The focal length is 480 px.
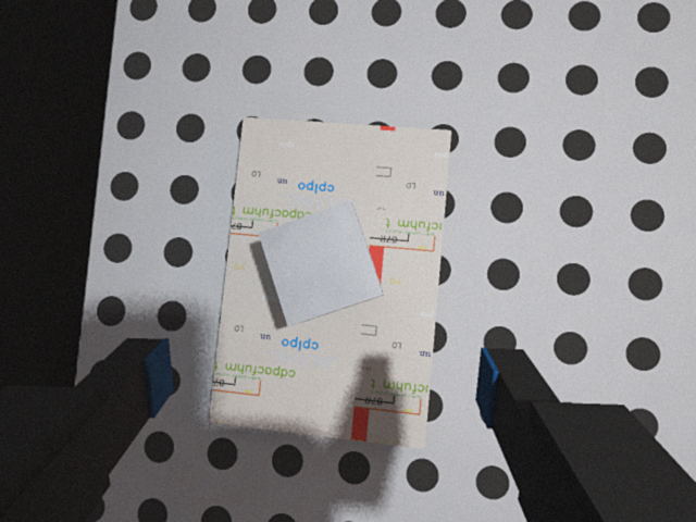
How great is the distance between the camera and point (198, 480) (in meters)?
0.34

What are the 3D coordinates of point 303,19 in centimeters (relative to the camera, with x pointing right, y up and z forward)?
(-3.3, 18.2, 36.4)

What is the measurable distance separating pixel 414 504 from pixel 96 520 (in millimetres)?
229

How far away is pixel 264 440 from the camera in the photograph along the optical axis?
343 mm

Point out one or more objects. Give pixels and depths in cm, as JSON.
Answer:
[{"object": "block", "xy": [320, 263], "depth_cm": 27.8}, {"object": "book", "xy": [357, 346], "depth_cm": 33.0}]

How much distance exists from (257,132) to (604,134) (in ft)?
0.80

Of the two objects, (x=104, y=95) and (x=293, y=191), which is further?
(x=104, y=95)

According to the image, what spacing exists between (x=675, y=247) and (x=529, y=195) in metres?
0.10

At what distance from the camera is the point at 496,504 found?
1.071ft

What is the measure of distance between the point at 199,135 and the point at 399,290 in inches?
7.47

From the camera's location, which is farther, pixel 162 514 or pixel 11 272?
pixel 11 272

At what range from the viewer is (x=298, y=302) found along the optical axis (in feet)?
0.91

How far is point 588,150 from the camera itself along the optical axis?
0.34 meters

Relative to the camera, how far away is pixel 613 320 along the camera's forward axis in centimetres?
32.9

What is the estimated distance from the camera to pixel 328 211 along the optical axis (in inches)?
11.02

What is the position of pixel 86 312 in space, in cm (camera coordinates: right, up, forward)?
(-19.5, -3.9, 36.1)

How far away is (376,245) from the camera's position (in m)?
0.33

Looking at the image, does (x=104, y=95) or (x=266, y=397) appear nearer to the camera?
(x=266, y=397)
